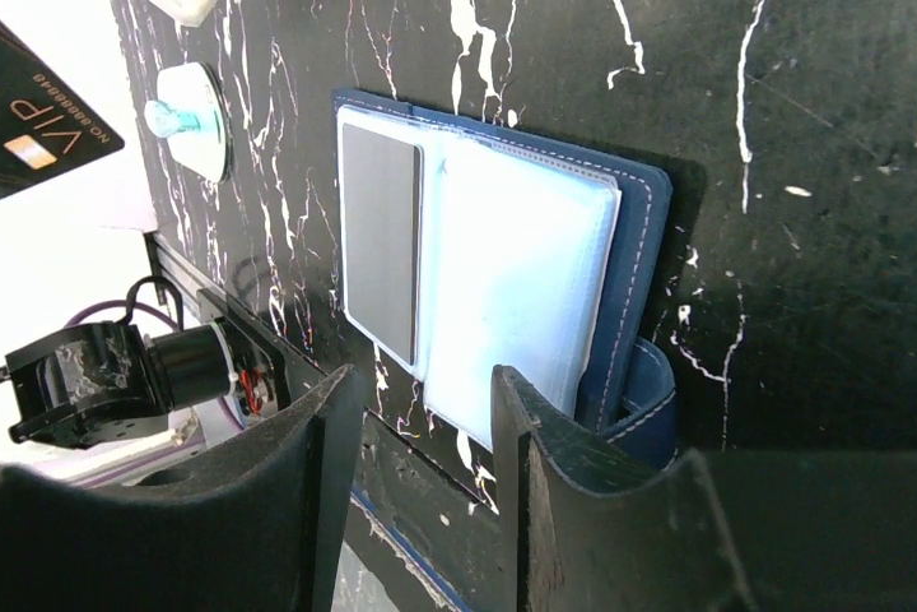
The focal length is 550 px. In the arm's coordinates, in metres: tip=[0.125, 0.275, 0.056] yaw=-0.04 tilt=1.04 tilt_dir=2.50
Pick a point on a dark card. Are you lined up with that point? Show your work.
Dark card: pixel (7, 130)
Where the gripper would land if it went straight down: (504, 350)
Offset right in the image ≈ -0.101 m
Offset up in the image ≈ 0.062 m
Image right, in the arm's axes = (cos(yaw), sin(yaw)) = (cos(-0.04), sin(-0.04)) = (0.999, -0.040)
Image up, in the arm's axes = (-sin(yaw), cos(yaw)) = (0.040, 0.999)
Move = offset right × image right + offset up × image up = -0.101 × (0.999, -0.040) + 0.062 × (0.040, 0.999) = (-0.098, 0.066) m
Target = tip + move = (0.125, 0.275) + (-0.098, 0.066) = (0.027, 0.341) m
Length of the move = √((-0.098)² + 0.066²) = 0.118 m
Lined up (within 0.02 m)? 0.118 ≥ 0.02, so no
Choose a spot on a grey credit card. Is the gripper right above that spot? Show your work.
Grey credit card: pixel (377, 158)
Where the gripper would land if it went straight down: (504, 350)
Offset right in the image ≈ -0.073 m
Offset up in the image ≈ 0.049 m
Image right, in the arm's axes = (cos(yaw), sin(yaw)) = (cos(-0.04), sin(-0.04)) = (0.999, -0.040)
Image up, in the arm's axes = (-sin(yaw), cos(yaw)) = (0.040, 0.999)
Move = offset right × image right + offset up × image up = -0.073 × (0.999, -0.040) + 0.049 × (0.040, 0.999) = (-0.071, 0.052) m
Target = tip + move = (0.125, 0.275) + (-0.071, 0.052) = (0.054, 0.327) m
Length of the move = √((-0.071)² + 0.052²) = 0.088 m
Lined up (within 0.02 m)? 0.088 ≥ 0.02, so no
